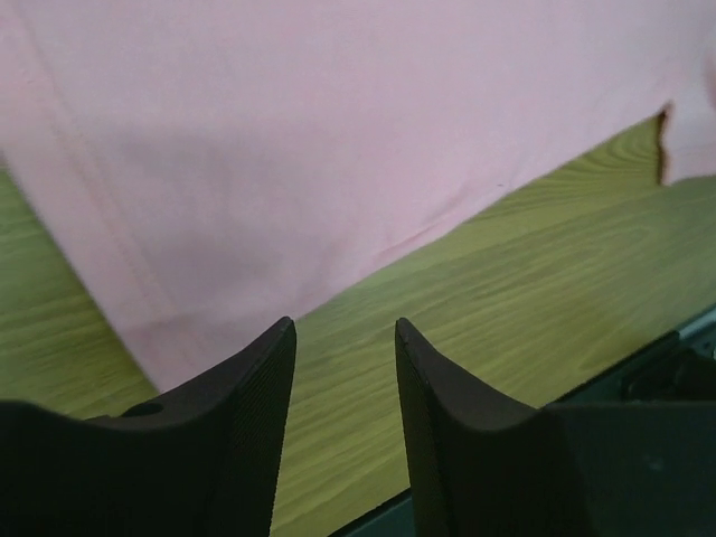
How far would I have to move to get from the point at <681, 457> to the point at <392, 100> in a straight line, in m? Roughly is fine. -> Best guess: 0.19 m.
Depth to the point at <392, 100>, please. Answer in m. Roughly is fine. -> Roughly 0.20 m from the viewpoint.
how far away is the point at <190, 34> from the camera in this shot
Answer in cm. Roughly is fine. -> The point at <190, 34> sits about 15 cm away.
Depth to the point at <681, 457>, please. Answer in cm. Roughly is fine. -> Maybe 3 cm.
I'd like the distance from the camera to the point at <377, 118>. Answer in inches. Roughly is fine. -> I'd say 8 in.
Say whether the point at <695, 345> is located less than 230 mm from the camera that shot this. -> Nope
